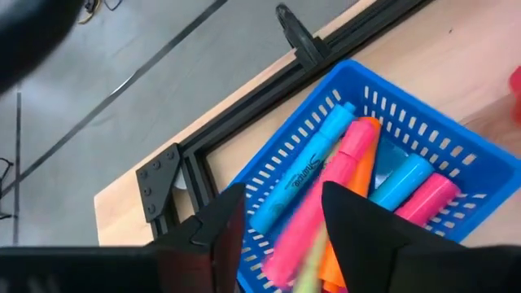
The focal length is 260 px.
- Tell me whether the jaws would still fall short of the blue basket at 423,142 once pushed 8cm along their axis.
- no
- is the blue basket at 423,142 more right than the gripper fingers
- yes
